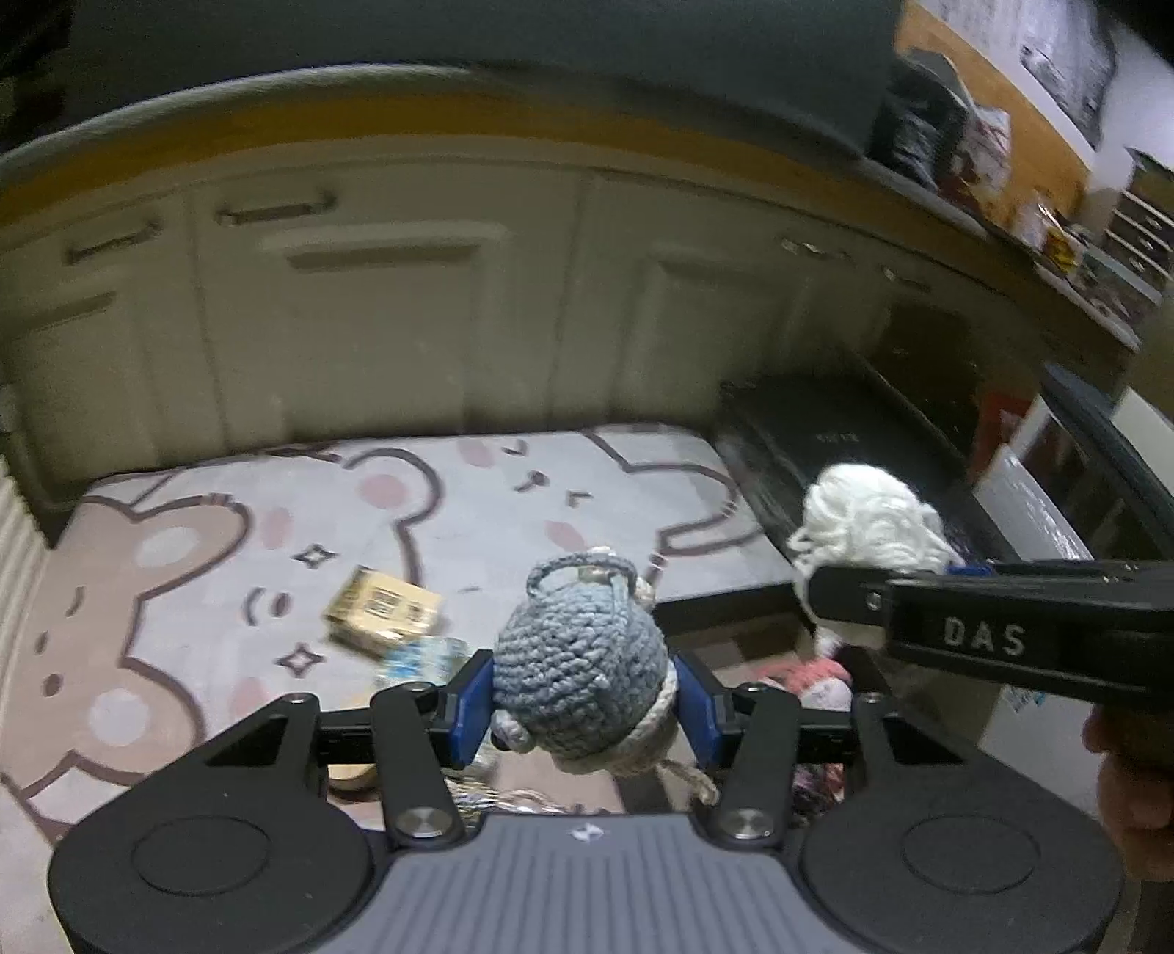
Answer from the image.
The yarn ball at (580, 657) has a depth from the camera of 12.6cm.
To fit around the yarn ball at (580, 657), the fingers should spread 4.5cm.
From the small gold packet at (376, 610) to the yarn ball at (580, 657) it is 28.4cm.
